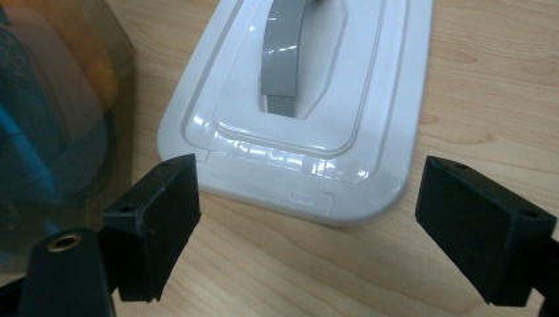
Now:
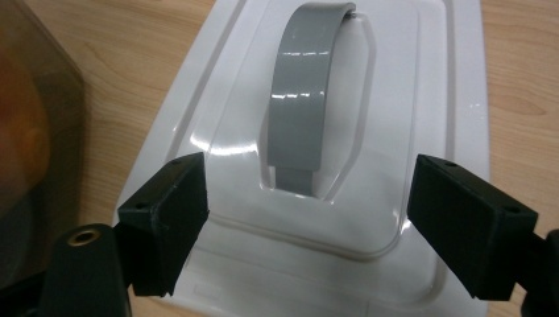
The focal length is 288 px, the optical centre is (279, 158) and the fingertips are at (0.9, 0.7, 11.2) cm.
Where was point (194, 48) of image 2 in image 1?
[212, 21]
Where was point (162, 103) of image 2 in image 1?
[188, 62]
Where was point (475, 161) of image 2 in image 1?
[412, 94]
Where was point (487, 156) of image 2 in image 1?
[422, 90]
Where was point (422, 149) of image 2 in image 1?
[377, 84]
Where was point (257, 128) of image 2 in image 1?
[256, 75]
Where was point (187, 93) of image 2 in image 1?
[207, 52]
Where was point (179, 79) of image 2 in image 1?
[201, 43]
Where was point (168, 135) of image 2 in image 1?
[192, 82]
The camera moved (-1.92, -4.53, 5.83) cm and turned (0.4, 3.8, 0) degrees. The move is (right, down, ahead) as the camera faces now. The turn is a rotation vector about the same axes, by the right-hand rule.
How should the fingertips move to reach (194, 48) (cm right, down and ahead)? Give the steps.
Same point in image 1: (212, 21)
Lens distortion: small
Corrected for the turn = (212, 21) rotated by (-0.4, -3.8, 0) degrees = (192, 21)
Shift in y = 21 - 48 = -27 px
Pixels from centre = 21 - 158 = -137 px
Depth = (focal length * move down - pixels from centre * move ahead) / shift = (288 * (-4.53) - (-137) * 5.83) / (-27) = (-1304.64 - (-798.71)) / (-27) = -505.93 / (-27) = 18.7 cm
Right of the camera = (x - centre x) * depth / focal length = (194 - 279) * 18.7 / 288 = -5.5 cm
Down from the camera = (y - centre y) * depth / focal length = (48 - 158) * 18.7 / 288 = -7.1 cm
Offset = (right, down, depth) - fingertips = (-5.5, -7.1, 18.7) - (0.9, 0.7, 11.2) = (-6.4, -7.8, 7.5) cm
If I closed now, would that point be between the fingertips? no
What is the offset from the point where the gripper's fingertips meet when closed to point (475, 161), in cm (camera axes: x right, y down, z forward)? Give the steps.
Same point in image 1: (412, 94)
Lens distortion: small
Corrected for the turn = (412, 94) rotated by (-0.4, -3.8, 0) degrees = (389, 98)
Shift in x = 389 - 475 = -86 px
Pixels from centre = 389 - 279 = 110 px
Depth = (focal length * move right - pixels from centre * move ahead) / shift = (288 * (-1.92) - 110 * 5.83) / (-86) = (-552.96 - 641.3) / (-86) = -1194.26 / (-86) = 13.9 cm
Right of the camera = (x - centre x) * depth / focal length = (475 - 279) * 13.9 / 288 = 9.5 cm
Down from the camera = (y - centre y) * depth / focal length = (161 - 158) * 13.9 / 288 = 0.1 cm
Offset = (right, down, depth) - fingertips = (9.5, 0.1, 13.9) - (0.9, 0.7, 11.2) = (8.6, -0.6, 2.7) cm
If I closed now, would that point be between the fingertips? no
